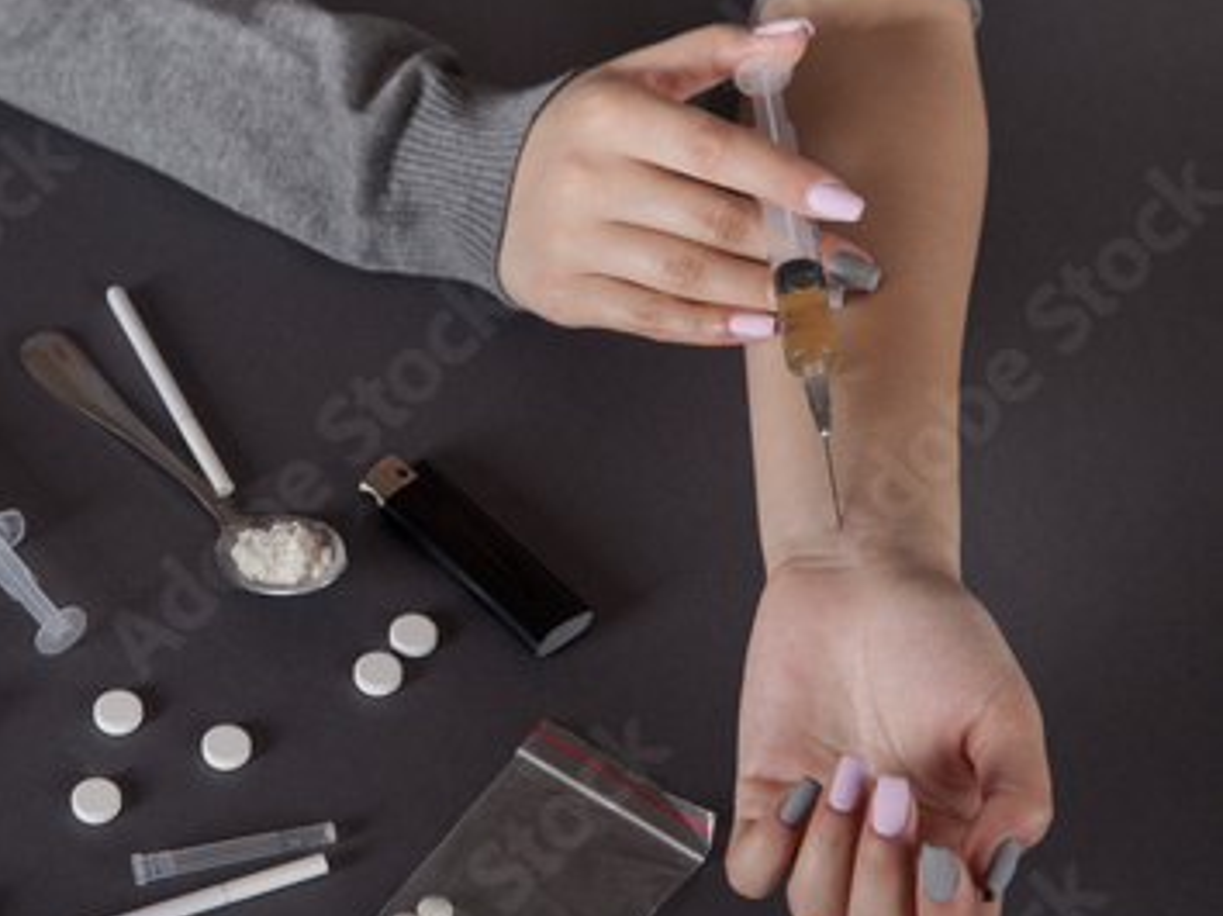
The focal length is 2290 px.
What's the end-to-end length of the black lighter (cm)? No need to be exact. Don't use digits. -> Eight centimetres
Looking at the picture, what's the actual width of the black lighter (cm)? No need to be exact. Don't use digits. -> Two centimetres
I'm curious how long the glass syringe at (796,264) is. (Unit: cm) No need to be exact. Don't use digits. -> Fourteen centimetres
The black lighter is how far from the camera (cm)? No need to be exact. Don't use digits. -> Seventy centimetres
